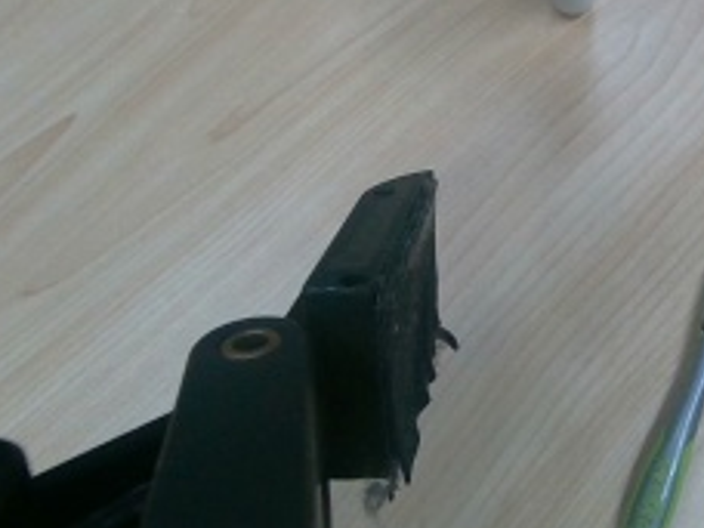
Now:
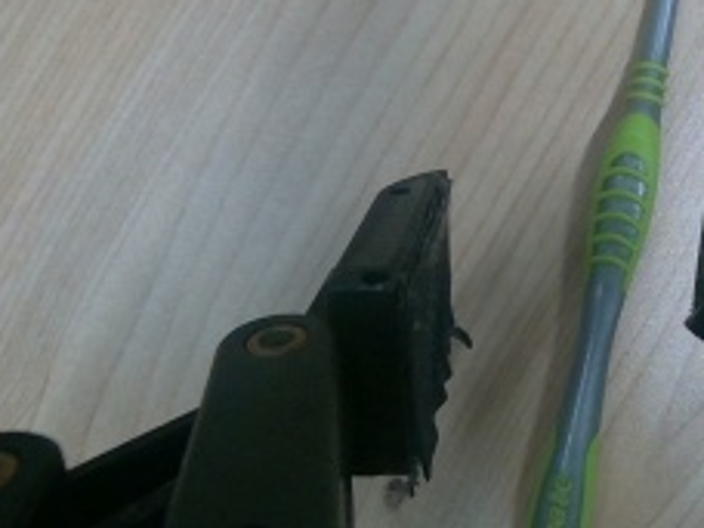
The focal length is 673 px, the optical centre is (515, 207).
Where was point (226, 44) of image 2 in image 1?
[502, 153]
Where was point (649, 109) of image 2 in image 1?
out of view
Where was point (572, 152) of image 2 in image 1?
[702, 258]
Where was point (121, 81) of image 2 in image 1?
[434, 160]
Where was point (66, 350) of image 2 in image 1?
hidden
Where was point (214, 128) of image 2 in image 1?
[482, 197]
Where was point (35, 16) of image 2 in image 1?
[395, 116]
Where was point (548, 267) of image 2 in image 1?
[674, 327]
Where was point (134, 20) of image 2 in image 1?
[451, 129]
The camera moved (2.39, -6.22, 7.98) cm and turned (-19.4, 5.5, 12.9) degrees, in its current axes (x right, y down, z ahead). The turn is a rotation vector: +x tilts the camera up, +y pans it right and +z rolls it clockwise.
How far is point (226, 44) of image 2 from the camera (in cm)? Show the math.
Match in image 1: (502, 153)
Lens distortion: small
Without the rotation = (502, 153) rotated by (19.4, -5.5, -12.9) degrees = (392, -79)
Disparity in x = 392 - 226 = 166 px
Pixels from centre = 392 - 515 = -123 px
Depth = (focal length * move right - pixels from centre * move ahead) / disparity = (673 * 2.39 - (-123) * 7.98) / 166 = (1608.47 - (-981.54)) / 166 = 2590.01 / 166 = 15.6 cm
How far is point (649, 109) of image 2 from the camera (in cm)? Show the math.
Match in image 1: out of view, so can't triangulate
Depth by eye ~ 14.6 cm
